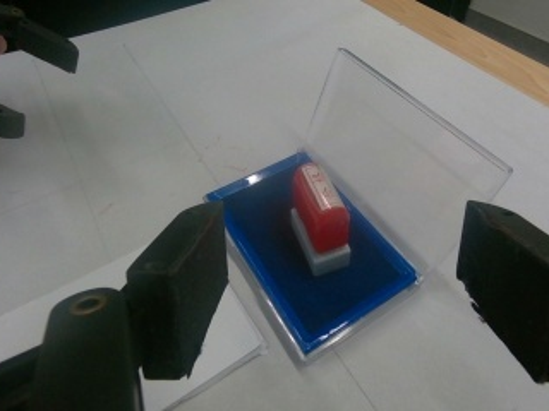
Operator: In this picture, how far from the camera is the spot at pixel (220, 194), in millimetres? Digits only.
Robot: 271
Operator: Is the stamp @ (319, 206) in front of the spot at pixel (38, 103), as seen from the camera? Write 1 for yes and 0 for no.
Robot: 1
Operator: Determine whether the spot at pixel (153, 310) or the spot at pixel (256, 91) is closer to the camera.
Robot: spot at pixel (153, 310)
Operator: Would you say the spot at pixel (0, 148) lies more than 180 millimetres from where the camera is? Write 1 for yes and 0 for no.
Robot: 1
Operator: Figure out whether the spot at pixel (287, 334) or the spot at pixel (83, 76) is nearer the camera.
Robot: spot at pixel (287, 334)
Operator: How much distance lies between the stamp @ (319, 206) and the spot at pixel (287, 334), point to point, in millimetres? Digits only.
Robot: 77
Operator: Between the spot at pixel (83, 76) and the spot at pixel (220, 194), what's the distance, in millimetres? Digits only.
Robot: 248
